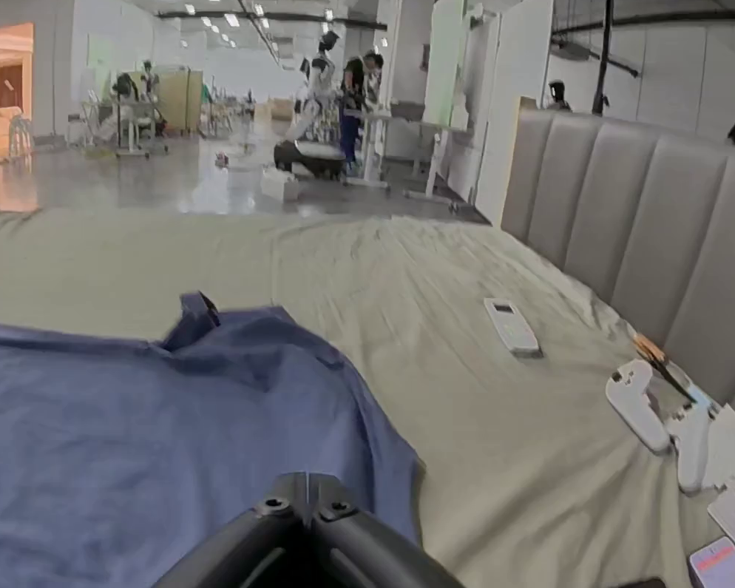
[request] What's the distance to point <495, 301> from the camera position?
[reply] 0.670 metres.
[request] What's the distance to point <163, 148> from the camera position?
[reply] 5.148 metres.
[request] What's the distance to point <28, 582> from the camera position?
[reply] 0.166 metres.
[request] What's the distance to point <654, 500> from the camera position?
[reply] 0.321 metres.
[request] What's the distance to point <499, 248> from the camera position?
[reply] 0.958 metres.
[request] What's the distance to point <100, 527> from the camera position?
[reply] 0.224 metres.
